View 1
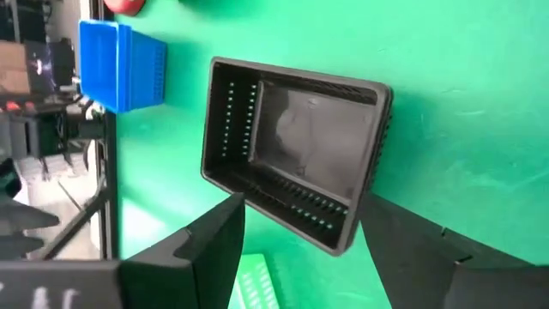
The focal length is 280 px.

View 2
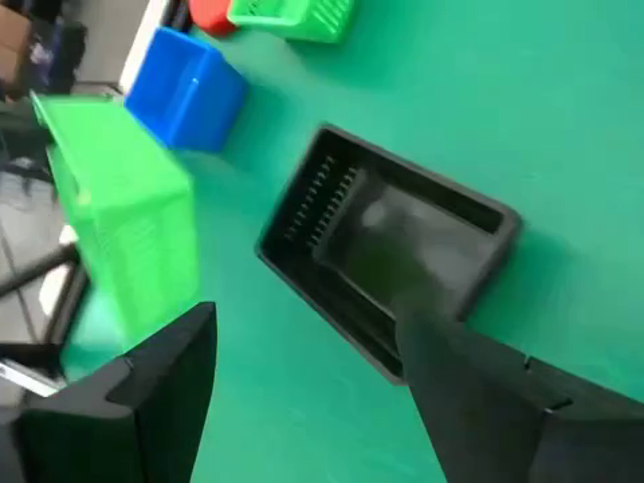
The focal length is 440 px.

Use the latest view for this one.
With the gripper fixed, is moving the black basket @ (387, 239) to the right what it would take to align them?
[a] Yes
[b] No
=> [b] No
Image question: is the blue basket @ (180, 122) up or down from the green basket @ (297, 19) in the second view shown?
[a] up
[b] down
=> [b] down
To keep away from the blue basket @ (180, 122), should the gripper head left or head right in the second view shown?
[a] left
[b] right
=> [b] right
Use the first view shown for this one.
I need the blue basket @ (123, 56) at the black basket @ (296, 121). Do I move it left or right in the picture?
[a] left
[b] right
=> [b] right
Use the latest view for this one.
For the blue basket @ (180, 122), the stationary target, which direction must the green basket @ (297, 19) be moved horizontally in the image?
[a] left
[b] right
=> [a] left
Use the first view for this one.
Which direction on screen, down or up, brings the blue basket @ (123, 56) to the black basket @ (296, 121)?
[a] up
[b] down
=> [b] down
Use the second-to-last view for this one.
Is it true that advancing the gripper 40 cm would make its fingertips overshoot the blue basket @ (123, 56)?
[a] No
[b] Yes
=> [b] Yes
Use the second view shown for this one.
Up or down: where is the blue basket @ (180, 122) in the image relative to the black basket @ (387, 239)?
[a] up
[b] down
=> [a] up
